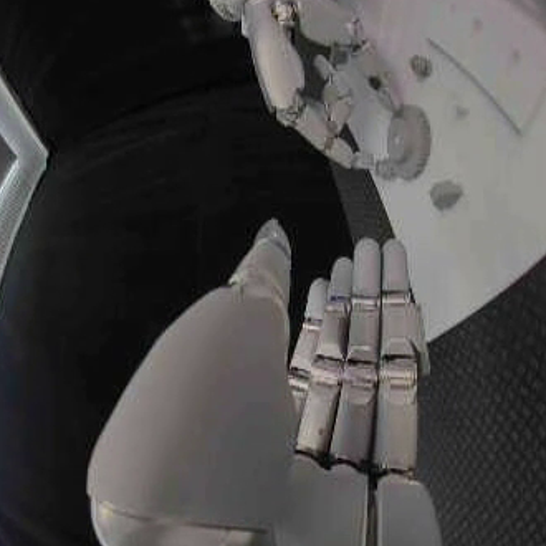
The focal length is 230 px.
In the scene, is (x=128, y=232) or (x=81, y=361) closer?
(x=81, y=361)

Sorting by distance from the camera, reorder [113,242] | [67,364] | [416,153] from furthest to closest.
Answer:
[113,242] > [67,364] > [416,153]

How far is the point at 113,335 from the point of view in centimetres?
62.4

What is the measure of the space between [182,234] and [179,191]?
0.205 metres

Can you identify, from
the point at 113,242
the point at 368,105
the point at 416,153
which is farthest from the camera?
the point at 113,242

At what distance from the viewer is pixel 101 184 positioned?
974mm

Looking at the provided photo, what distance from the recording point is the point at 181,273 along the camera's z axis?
2.366 feet

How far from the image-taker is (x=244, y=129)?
1085 millimetres

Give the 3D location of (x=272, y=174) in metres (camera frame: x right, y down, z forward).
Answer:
(0.001, -0.323, 0.914)

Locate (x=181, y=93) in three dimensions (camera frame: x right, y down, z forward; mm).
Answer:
(-572, -983, 1296)

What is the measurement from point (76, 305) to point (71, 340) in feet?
0.387

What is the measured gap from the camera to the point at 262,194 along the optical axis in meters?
0.866

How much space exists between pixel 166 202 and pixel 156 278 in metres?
0.301

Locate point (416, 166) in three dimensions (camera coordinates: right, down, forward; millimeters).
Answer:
(138, -86, 193)

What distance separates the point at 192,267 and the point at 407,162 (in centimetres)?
66.6

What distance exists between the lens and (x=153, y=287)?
2.300ft

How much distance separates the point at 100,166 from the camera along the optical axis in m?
1.051

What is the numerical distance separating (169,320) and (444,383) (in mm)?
676

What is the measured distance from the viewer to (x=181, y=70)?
110.8 cm

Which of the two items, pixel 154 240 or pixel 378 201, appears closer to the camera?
pixel 378 201

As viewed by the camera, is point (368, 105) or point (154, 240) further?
point (154, 240)

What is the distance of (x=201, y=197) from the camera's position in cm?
87.3

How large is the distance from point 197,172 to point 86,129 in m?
1.141
